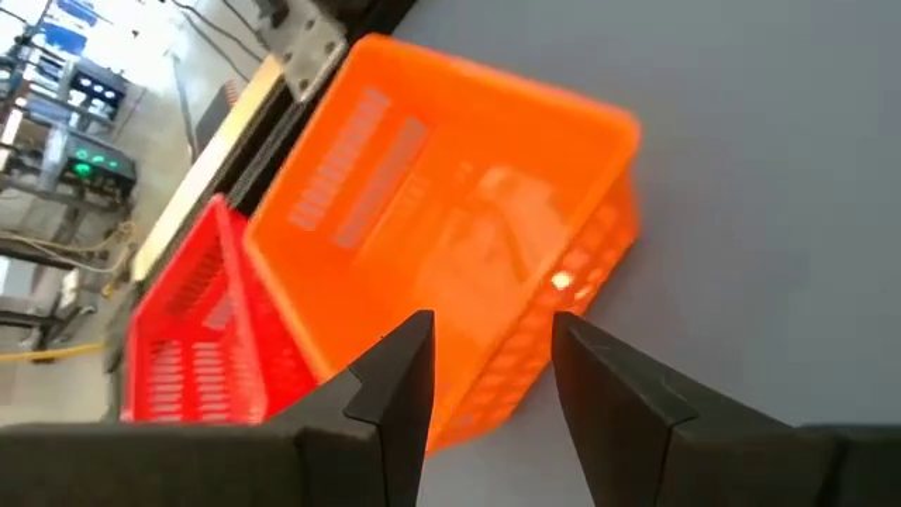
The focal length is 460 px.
<question>Where is the red basket located at column 217, row 365 left-right relative to the gripper fingers, and how far?
a: 16.9 cm right
b: 16.9 cm left</question>
<answer>b</answer>
<question>What about the orange basket located at column 448, row 204, within 20 cm of the jaw tips?
a: Yes
b: No</question>
<answer>a</answer>
<question>Vertical misalignment, gripper frame, to the red basket located at column 217, row 365: how much and which way?
a: 11.5 cm up
b: 11.5 cm down</question>
<answer>b</answer>
<question>i need the depth for the red basket located at column 217, row 365
a: 30.2 cm
b: 16.1 cm
c: 56.5 cm</question>
<answer>a</answer>
